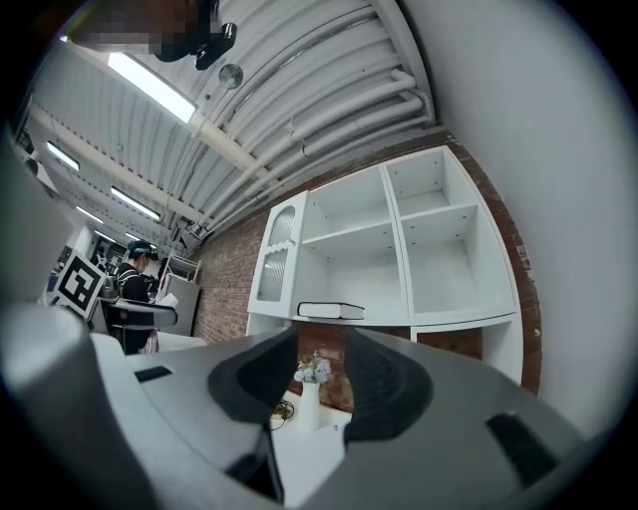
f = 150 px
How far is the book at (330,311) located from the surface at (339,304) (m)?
0.034 m.
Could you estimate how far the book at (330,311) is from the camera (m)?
0.419 m.
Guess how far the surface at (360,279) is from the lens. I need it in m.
0.712 m.
